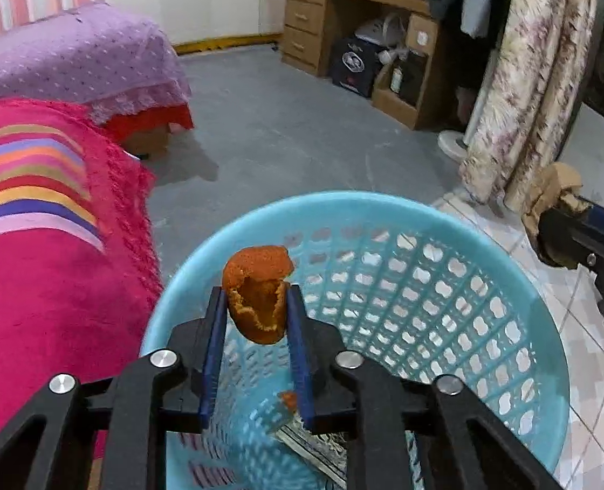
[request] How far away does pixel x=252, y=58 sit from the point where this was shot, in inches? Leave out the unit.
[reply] 79.3
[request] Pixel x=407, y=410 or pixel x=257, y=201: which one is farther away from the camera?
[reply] pixel x=257, y=201
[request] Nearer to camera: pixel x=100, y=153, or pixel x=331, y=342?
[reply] pixel x=331, y=342
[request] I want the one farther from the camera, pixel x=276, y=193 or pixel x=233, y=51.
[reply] pixel x=233, y=51
